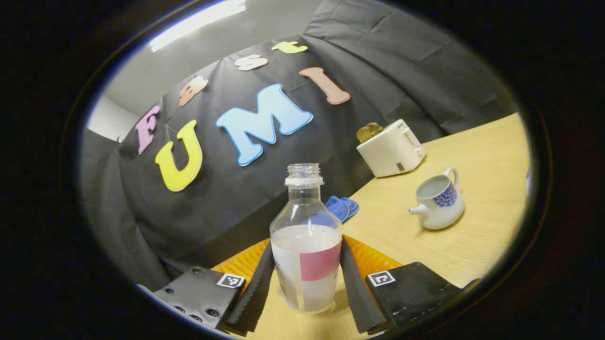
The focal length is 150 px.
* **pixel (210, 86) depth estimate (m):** 0.597
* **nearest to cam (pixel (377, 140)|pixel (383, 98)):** pixel (377, 140)
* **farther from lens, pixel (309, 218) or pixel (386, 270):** pixel (309, 218)
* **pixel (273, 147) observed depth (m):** 0.559
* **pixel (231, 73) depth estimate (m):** 0.608
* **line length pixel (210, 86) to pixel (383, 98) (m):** 0.930
